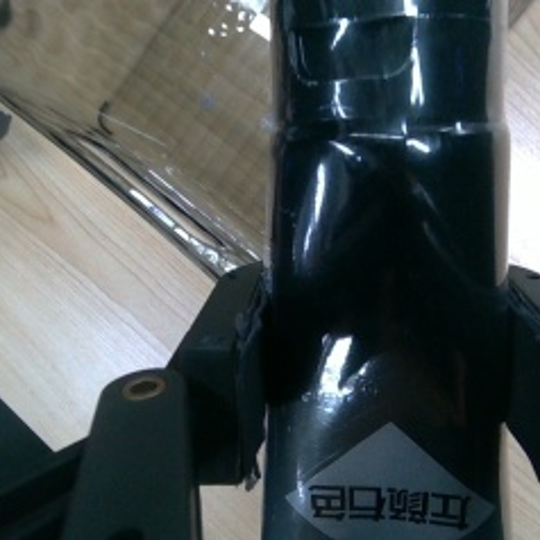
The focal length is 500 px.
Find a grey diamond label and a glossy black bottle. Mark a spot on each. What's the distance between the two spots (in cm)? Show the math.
Grey diamond label: at (382, 498), depth ≈ 7.7 cm
Glossy black bottle: at (386, 368), depth ≈ 7.4 cm
Gap across the image ≈ 2.1 cm
Depth gap = 7.7 − 7.4 = 0.3 cm
Distance = √(gap across the image² + depth gap²) = √(2.1² + 0.3²) = 2.1 cm
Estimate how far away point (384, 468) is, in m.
0.07
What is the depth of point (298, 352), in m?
0.08
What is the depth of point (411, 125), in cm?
6.9
